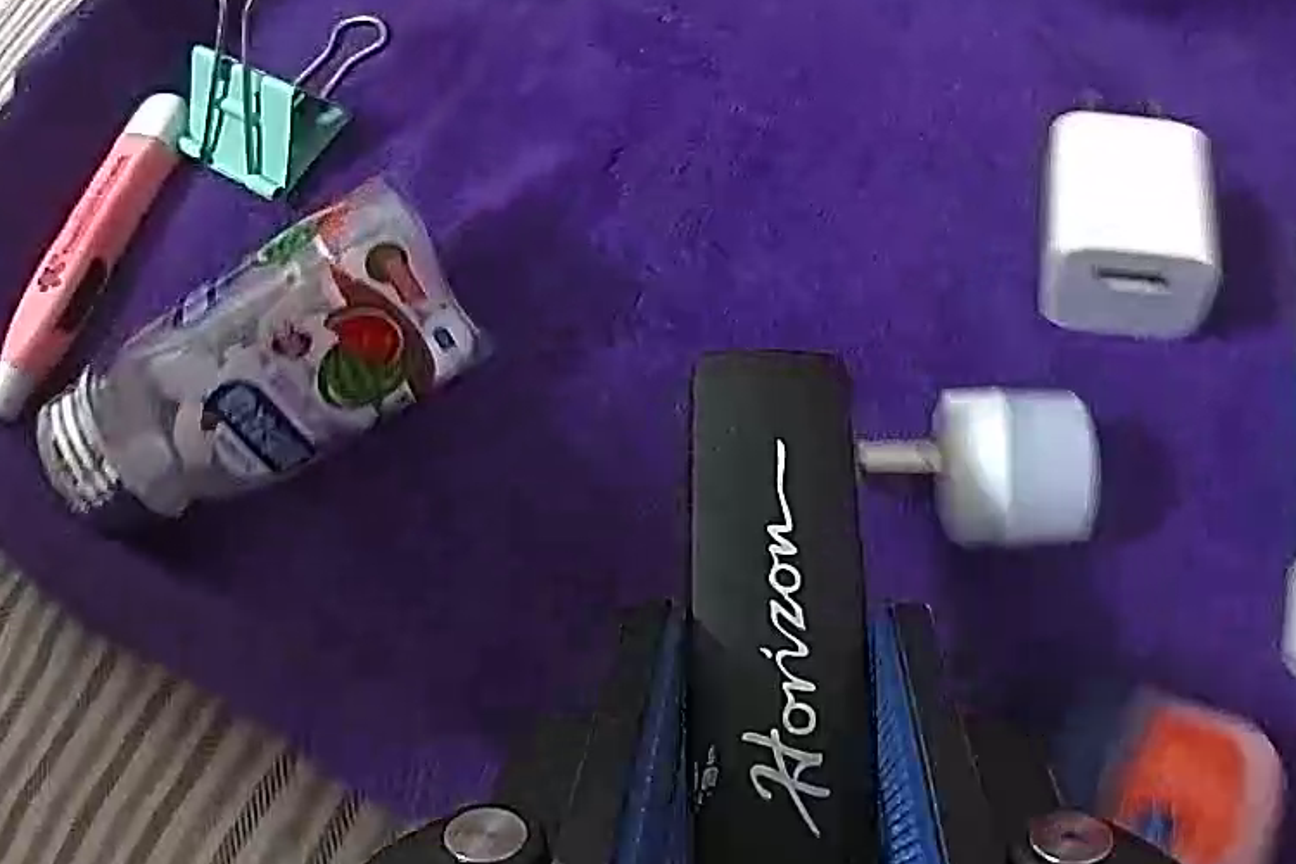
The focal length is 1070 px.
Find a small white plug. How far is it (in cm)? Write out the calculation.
Position in the image: (1010, 465)
Edges: (978, 389), (978, 545)
Size in pixels = 545 − 389 = 156 px
True size ≈ 2.3 cm
Distance from the camera = focal length × true size / size in pixels = 1070 × 2.3 / 156 = 15.8 cm
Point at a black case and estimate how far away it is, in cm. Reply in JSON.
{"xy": [780, 654], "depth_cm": 11.6}
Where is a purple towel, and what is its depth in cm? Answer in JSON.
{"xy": [757, 50], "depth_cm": 22.0}
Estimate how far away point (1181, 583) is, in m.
0.159
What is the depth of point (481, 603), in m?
0.170
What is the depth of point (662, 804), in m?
0.094
